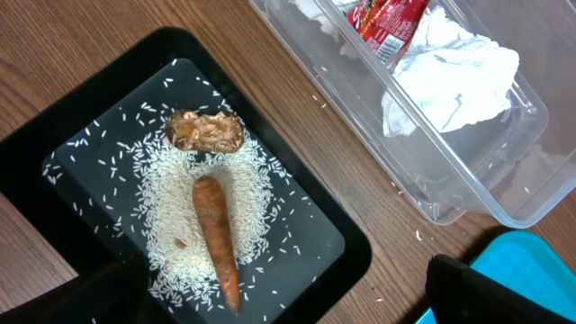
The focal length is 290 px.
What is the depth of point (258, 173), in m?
0.279
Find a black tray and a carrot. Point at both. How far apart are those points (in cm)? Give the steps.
Black tray: at (94, 99), depth ≈ 24.4 cm
Carrot: at (209, 198), depth ≈ 24.1 cm
Offset in the image plane ≈ 12.8 cm
Depth offset = 24.4 − 24.1 = 0.3 cm
Total distance = √(offset in the image plane² + depth offset²) = √(12.8² + 0.3²) = 12.8 cm
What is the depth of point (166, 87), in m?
0.272
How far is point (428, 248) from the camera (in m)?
0.304
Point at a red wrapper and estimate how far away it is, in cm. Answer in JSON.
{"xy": [384, 19], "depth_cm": 28.1}
